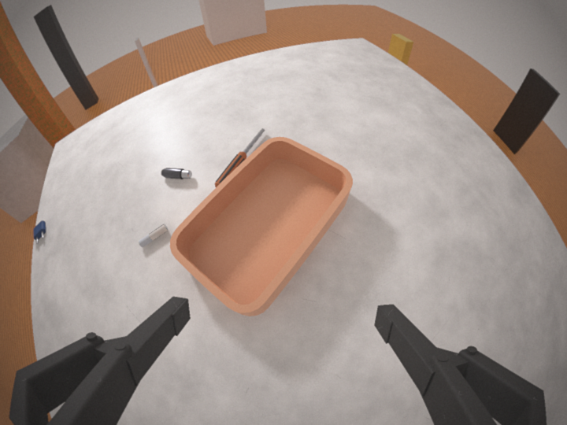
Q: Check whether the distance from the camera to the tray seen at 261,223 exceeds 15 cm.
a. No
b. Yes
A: b. Yes
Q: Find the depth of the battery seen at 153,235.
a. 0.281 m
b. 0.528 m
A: a. 0.281 m
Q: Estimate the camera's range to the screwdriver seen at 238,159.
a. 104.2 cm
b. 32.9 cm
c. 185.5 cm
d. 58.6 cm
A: b. 32.9 cm
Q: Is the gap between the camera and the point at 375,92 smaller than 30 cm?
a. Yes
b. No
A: b. No
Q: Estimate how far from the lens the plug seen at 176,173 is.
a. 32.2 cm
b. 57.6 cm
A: a. 32.2 cm
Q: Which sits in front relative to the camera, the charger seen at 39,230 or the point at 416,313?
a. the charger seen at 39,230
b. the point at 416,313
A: b. the point at 416,313
